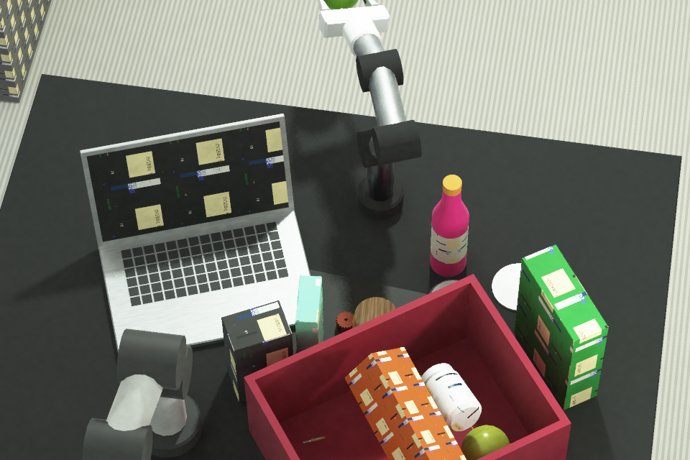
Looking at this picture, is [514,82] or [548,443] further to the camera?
[514,82]

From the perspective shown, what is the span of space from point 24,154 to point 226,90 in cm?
113.5

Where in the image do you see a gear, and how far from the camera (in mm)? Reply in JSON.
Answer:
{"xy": [344, 321], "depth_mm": 3544}

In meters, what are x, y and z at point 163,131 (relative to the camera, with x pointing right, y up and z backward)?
(-0.315, 0.172, -3.788)

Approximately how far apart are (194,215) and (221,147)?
146 mm

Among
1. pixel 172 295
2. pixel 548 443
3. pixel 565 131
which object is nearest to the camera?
pixel 548 443

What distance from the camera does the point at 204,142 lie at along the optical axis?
11.622ft

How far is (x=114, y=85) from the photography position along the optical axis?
12.612 feet

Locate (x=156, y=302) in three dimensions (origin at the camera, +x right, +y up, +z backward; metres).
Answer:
(-0.310, -0.119, -3.580)

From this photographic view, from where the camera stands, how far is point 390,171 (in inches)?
141.71

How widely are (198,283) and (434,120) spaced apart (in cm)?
131.6

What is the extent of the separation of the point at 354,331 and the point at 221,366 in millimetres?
279

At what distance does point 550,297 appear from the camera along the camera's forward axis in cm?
334.0

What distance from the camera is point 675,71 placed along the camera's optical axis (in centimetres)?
486.3

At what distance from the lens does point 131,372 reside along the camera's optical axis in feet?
10.499

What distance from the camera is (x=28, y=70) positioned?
486.9 centimetres

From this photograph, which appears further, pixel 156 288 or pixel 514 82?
pixel 514 82

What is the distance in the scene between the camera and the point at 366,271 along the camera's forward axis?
142.66 inches
